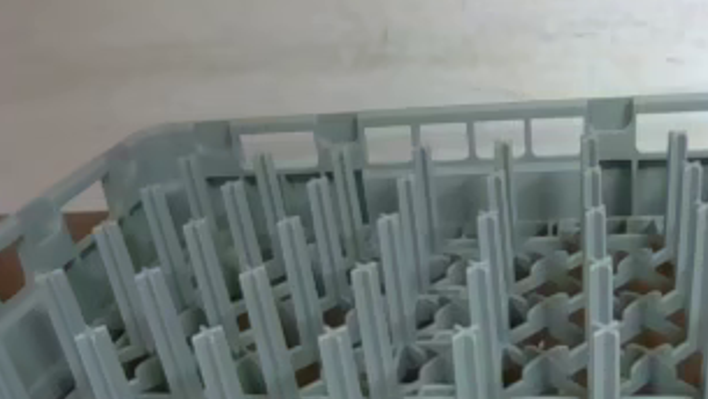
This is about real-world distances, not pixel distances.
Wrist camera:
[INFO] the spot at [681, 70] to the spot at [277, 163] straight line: 32.1 cm
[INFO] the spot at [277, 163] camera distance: 61.6 cm
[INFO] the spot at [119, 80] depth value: 69.1 cm
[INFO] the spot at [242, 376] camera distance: 42.9 cm
